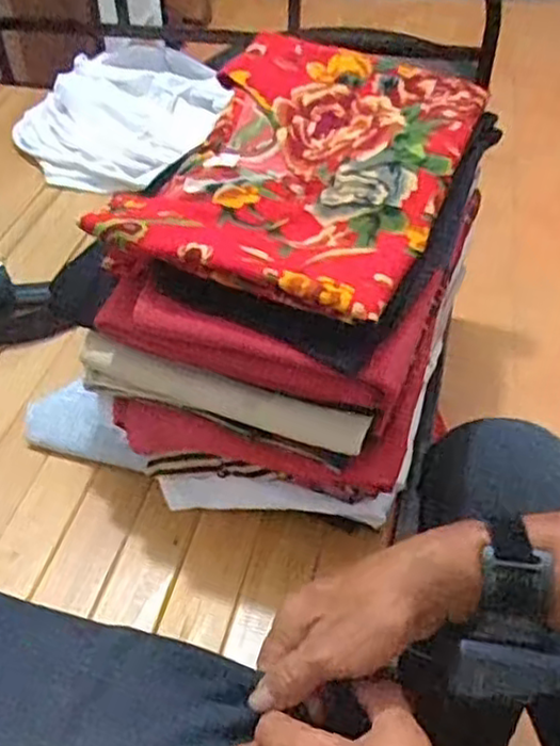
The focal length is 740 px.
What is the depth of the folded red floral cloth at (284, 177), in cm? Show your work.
Opposite edges: (83, 214), (381, 316)
Real size ≈ 22.8 cm
Apparent size = √((381 − 83)² + (316 − 214)²) = 315 px
Distance = focal length × real size / apparent size = 740 × 22.8 / 315 = 53.6 cm
